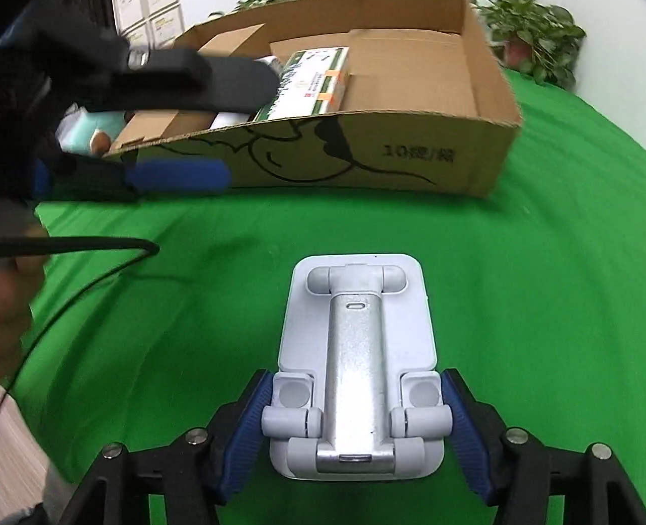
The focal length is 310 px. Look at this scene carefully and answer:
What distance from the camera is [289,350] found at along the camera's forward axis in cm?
11.7

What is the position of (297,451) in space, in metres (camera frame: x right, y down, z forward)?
(-0.010, 0.062, 0.088)

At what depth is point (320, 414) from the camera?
98 millimetres

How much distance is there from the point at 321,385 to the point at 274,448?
0.030 metres

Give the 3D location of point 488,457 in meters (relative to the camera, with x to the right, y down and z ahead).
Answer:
(0.041, 0.049, 0.059)

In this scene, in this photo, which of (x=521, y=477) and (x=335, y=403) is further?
(x=335, y=403)

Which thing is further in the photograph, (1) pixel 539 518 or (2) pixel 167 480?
(2) pixel 167 480

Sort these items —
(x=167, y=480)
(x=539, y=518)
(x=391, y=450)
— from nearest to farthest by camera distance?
1. (x=539, y=518)
2. (x=167, y=480)
3. (x=391, y=450)

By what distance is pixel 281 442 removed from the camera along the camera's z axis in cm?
9.6

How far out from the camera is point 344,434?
0.300 ft

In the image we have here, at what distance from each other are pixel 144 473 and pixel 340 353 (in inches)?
3.12

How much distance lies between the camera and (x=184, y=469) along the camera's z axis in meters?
0.060

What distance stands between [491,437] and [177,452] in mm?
86

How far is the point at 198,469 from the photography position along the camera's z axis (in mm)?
64

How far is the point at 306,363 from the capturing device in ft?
0.372

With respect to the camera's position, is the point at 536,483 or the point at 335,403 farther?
the point at 335,403

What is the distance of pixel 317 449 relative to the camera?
8.9cm

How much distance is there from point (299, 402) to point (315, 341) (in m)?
0.025

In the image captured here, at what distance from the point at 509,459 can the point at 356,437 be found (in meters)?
0.050

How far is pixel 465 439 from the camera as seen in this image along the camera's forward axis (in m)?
0.075

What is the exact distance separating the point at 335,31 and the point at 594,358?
45.3cm

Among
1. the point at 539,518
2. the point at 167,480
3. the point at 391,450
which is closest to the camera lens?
the point at 539,518

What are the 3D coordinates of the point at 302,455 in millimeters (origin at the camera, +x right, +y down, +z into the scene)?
(-8, 63, 88)
